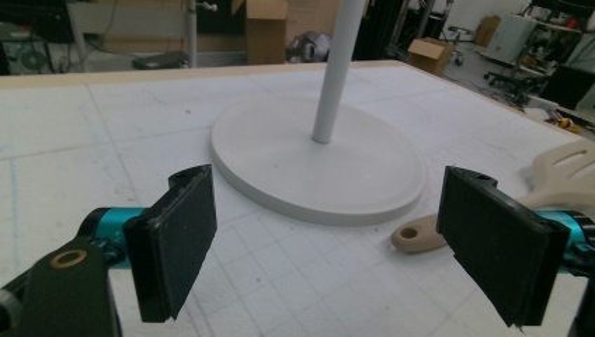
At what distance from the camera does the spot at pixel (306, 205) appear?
22.0 cm
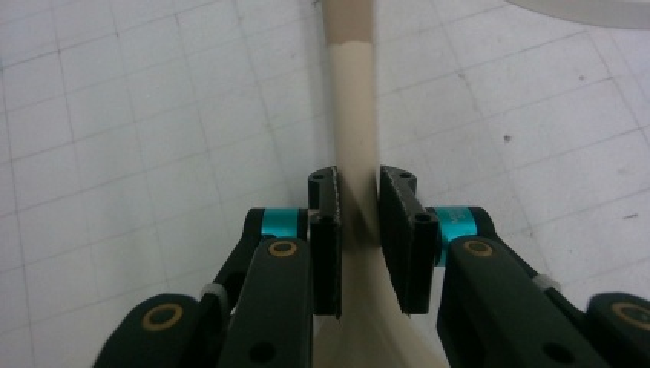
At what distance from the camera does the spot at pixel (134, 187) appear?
11.7 cm
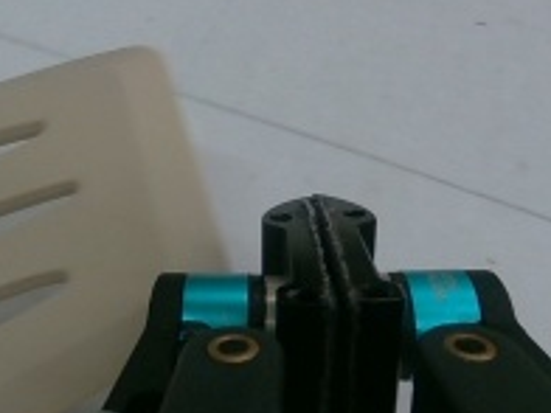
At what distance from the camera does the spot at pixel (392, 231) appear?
15.6 cm
